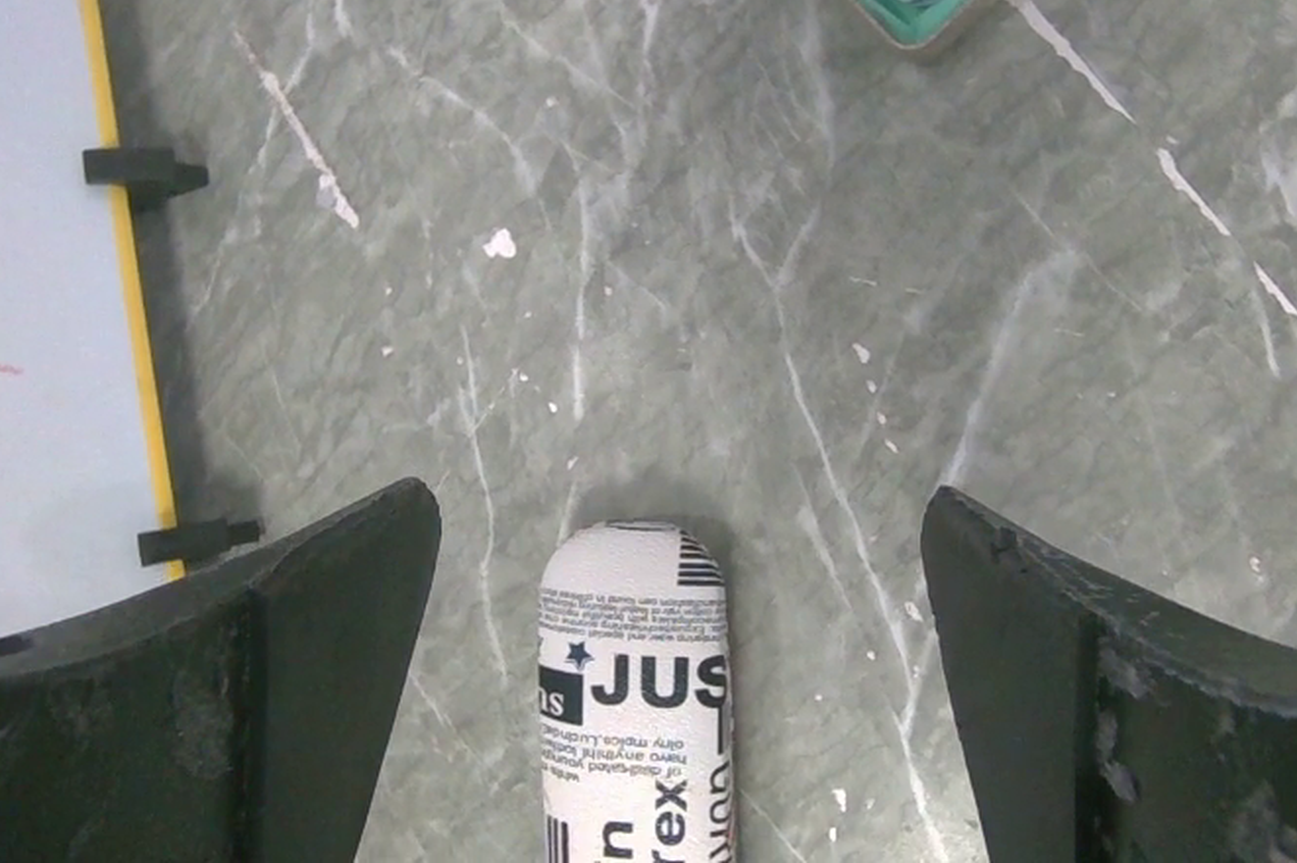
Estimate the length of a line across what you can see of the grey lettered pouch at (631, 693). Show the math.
True size ≈ 6.0 cm
Edge pixels: (539, 696), (729, 690)
Size in pixels = sqrt((729 - 539)^2 + (696 - 690)^2) = 190 px
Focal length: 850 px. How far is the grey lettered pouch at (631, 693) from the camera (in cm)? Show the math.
Depth = focal length * true size / size in pixels = 850 * 6.0 / 190 = 26.8 cm
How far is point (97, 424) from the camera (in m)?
0.324
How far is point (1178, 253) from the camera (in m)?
0.238
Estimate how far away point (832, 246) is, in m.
0.269
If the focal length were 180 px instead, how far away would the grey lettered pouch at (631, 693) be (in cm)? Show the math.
Depth = focal length * true size / size in pixels = 180 * 6.0 / 190 = 5.7 cm
